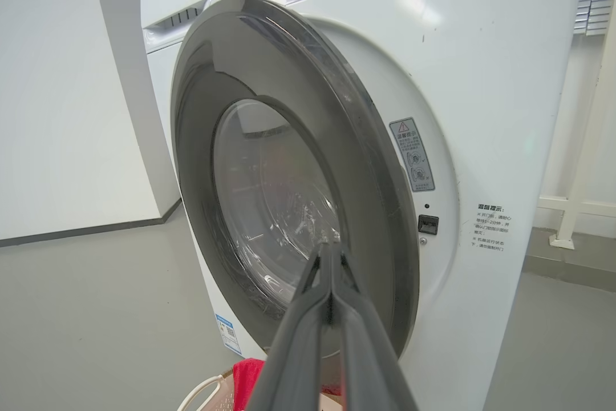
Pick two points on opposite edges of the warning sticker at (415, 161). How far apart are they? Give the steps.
Real span: about 8.0 cm
Opposite edges: (401, 120), (426, 190)
Span in the image = sqrt((426 - 401)^2 + (190 - 120)^2) = 74 px
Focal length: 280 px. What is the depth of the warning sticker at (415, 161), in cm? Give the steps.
Distance from the camera = focal length * real span / span in the image = 280 * 8.0 / 74 = 30.3 cm
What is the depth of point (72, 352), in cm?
79.7
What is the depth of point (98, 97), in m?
1.443
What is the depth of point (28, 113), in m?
1.397
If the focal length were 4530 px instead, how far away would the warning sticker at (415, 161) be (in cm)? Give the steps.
Distance from the camera = focal length * real span / span in the image = 4530 * 8.0 / 74 = 489.7 cm
